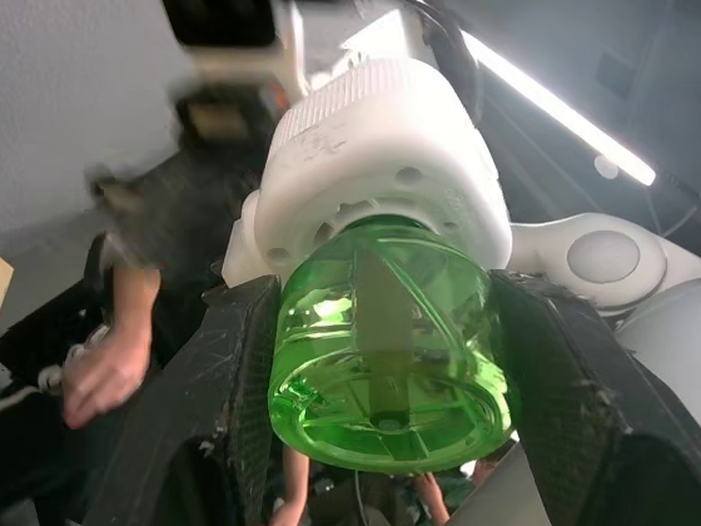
1. Next: the spot at pixel 286,234 or the green bottle near 383,343, which is closer to the camera?
green bottle near 383,343
2. What's the distance from my viewpoint to the spot at pixel 555,322, in cm? Just the number.
7.4
3. Measured from the camera, is the spot at pixel 573,425 farther than the spot at pixel 281,343?
No.
4. Estimate the distance between the camera and the spot at pixel 397,314. Answer in cm. Just the number.
8.4
5. Is the gap between the camera and the spot at pixel 662,393 smaller than 10 cm?
Yes.
6. How far away does the spot at pixel 581,506 sit from the point where this was shot, in cm? Just the number.
6.8
